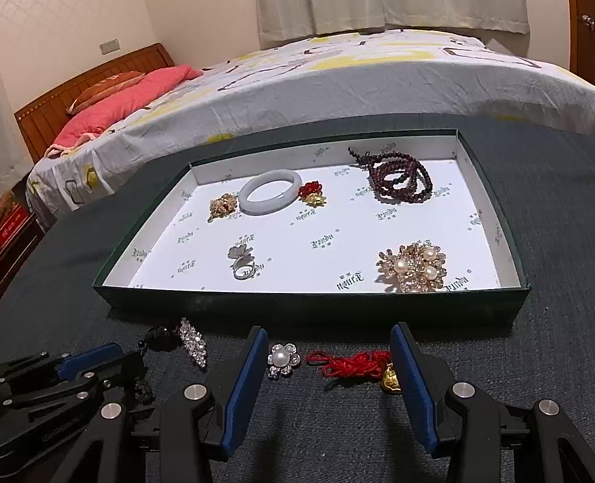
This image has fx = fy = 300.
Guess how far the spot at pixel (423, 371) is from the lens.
approx. 8.1 centimeters
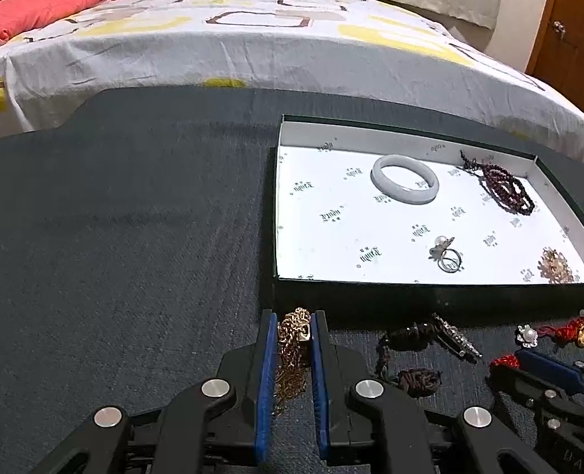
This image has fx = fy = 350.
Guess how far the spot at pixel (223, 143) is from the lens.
approx. 35.1 centimeters
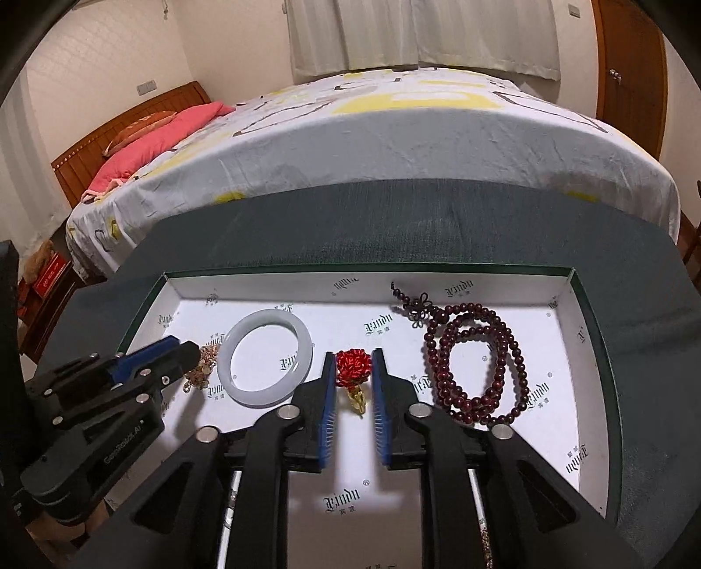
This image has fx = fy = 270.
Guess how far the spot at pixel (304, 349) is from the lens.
approx. 16.0 centimeters
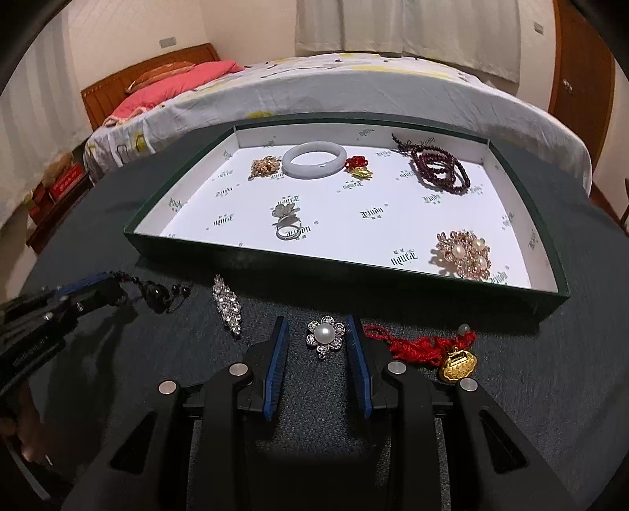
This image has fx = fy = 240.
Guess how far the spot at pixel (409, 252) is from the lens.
approx. 15.4 centimeters
